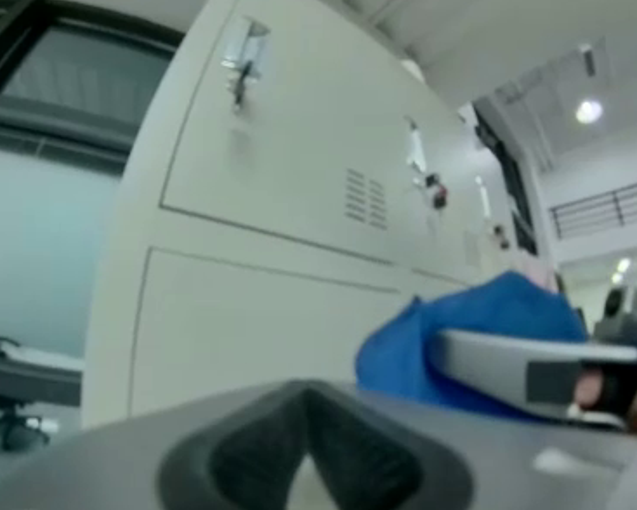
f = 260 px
- I need to know which of the cloth at (505, 304) and the surface at (111, 248) is farther from the camera.
- The surface at (111, 248)
- What is the depth value of the surface at (424, 366)?
- 5.3 in
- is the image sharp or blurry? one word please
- blurry
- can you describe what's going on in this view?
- the camera is looking up at a row of pale metal cabinets with keys hanging from their locks. a bunched-up blue cloth is in front of them, next to a grey and black device on the right. there's a bright ceiling light and a railing in the background, and dark gripper parts along the bottom.
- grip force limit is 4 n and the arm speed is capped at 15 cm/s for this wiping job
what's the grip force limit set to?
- the grip force limit is 4 n.
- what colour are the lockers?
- off-white
- Kindly provide the distance between the surface at (354, 141) and the cloth at (505, 304).
- 10.3 in
- Report the depth value at the surface at (158, 42).
- 36.6 in
